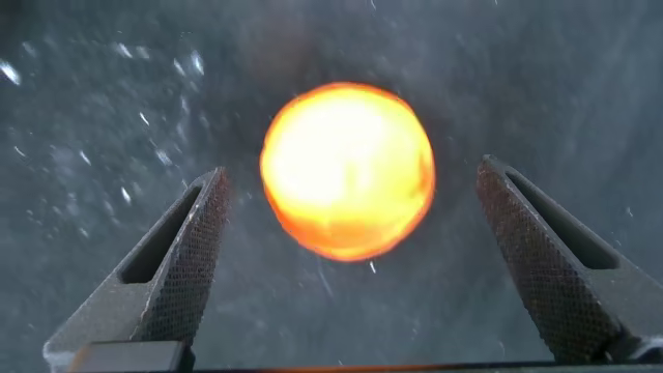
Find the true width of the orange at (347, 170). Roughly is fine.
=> Approximately 6 centimeters.
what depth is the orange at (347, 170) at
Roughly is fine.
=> Roughly 11 centimeters.
